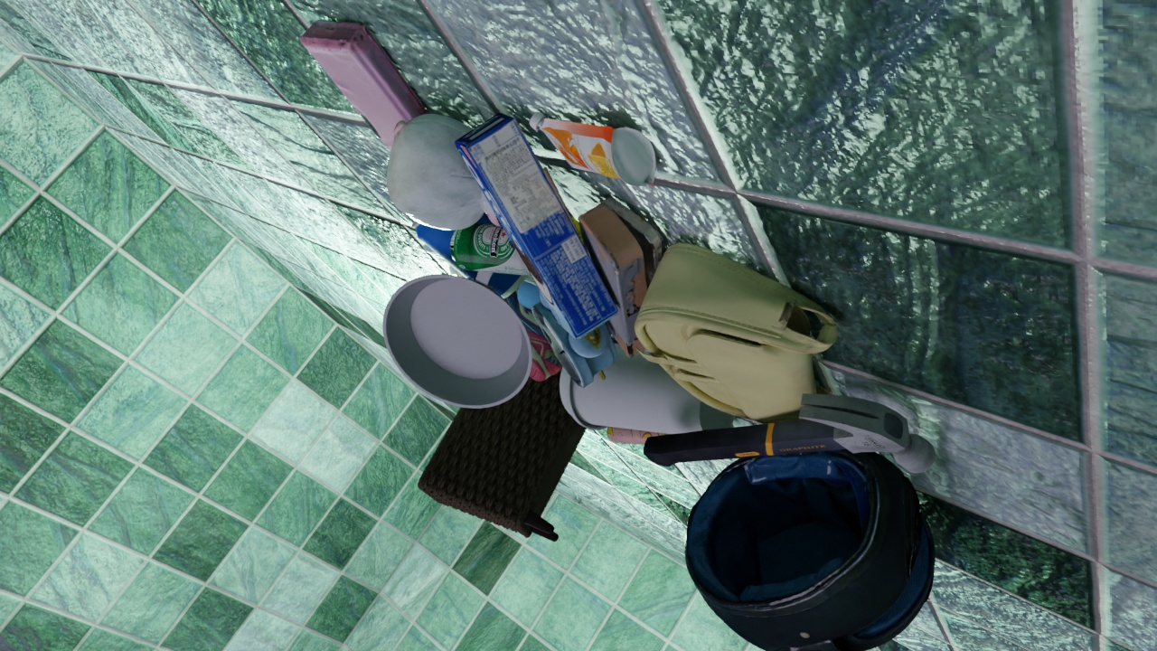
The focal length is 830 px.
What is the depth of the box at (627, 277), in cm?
86.8
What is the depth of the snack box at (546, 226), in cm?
80.9
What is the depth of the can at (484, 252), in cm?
91.0
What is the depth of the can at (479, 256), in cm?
104.9
